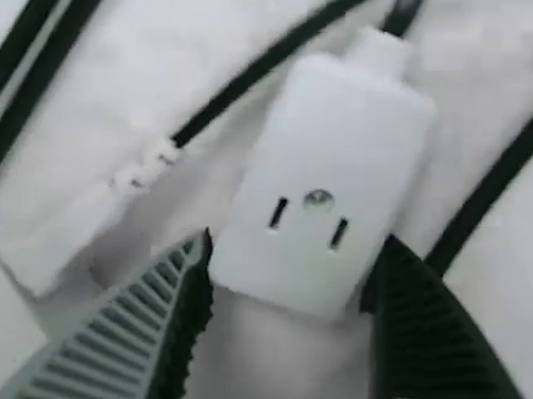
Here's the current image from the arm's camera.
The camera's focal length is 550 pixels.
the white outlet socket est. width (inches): 1
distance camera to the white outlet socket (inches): 4
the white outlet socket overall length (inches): 2
